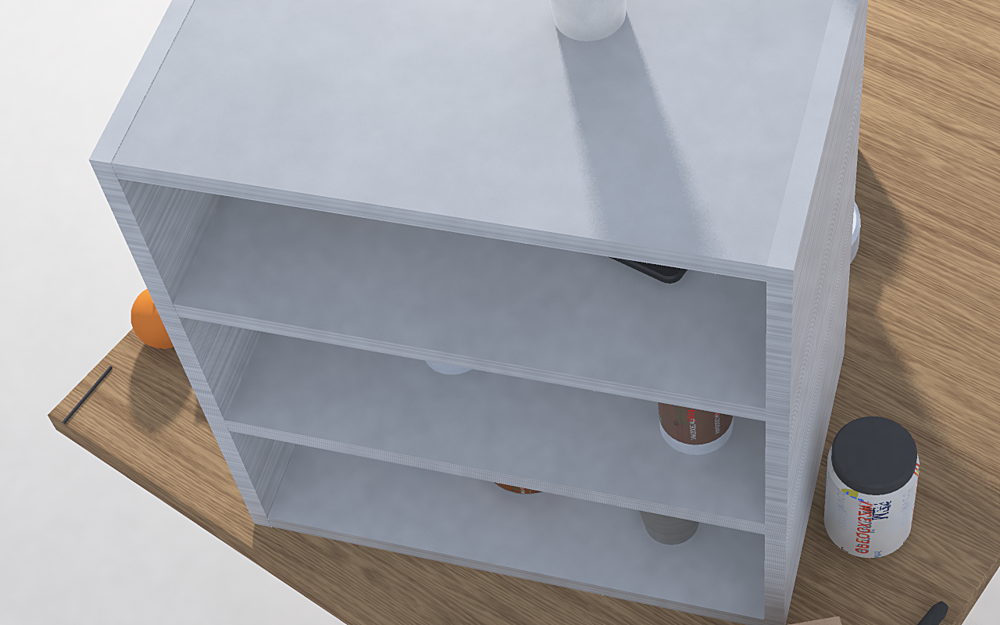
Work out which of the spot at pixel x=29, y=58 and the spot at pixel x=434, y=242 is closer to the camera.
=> Pretty sure it's the spot at pixel x=434, y=242.
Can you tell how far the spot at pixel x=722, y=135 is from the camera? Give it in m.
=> I'd say 1.18 meters.
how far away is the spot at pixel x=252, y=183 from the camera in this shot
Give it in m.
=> The depth is 1.20 meters.
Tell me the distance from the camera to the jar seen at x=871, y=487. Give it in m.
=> 1.45 meters.
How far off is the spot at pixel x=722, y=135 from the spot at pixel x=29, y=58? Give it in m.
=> ~2.15 meters
